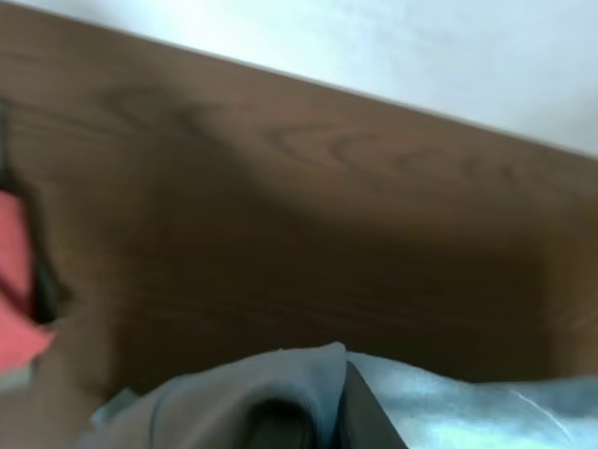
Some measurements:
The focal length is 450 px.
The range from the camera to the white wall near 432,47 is 58.5 cm.
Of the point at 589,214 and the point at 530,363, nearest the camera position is the point at 530,363.
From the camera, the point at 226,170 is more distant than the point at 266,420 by 47.9 cm.
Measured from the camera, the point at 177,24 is 54.3 cm away.
